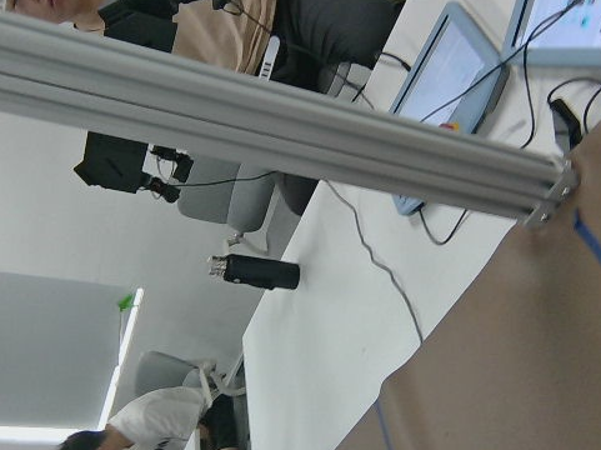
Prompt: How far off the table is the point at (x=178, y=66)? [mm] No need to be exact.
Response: Around 378mm.

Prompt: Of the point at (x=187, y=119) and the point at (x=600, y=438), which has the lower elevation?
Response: The point at (x=600, y=438).

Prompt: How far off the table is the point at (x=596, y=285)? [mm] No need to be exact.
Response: Around 0mm.

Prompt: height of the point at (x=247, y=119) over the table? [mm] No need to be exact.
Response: Around 321mm.

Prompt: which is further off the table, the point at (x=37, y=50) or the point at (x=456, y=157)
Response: The point at (x=37, y=50).

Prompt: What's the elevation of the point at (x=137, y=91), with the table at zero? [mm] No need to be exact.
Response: Around 402mm.

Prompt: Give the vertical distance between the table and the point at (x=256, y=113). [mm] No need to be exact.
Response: Around 315mm.

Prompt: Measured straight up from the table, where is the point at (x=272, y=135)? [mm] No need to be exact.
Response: Around 298mm.

